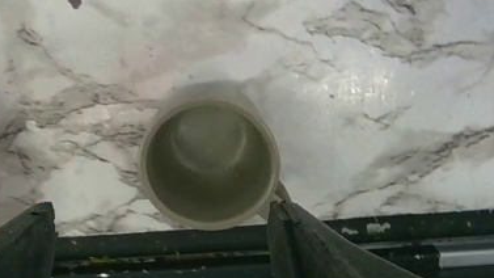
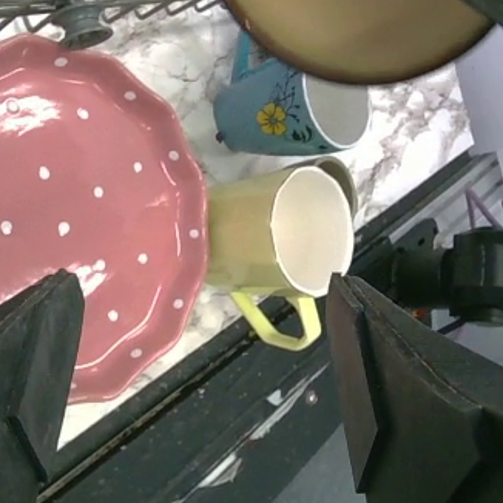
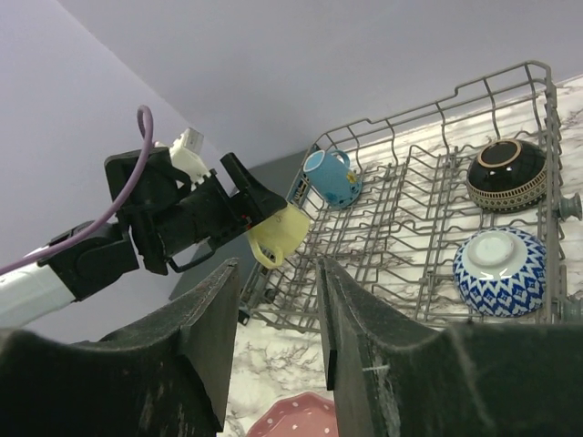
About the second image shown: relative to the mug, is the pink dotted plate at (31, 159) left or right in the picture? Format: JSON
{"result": "left"}
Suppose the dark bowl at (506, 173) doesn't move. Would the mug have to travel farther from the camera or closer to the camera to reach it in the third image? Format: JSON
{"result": "closer"}
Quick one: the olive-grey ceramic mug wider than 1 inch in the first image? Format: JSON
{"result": true}
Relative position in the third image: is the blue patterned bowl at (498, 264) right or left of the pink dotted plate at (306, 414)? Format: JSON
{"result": "right"}
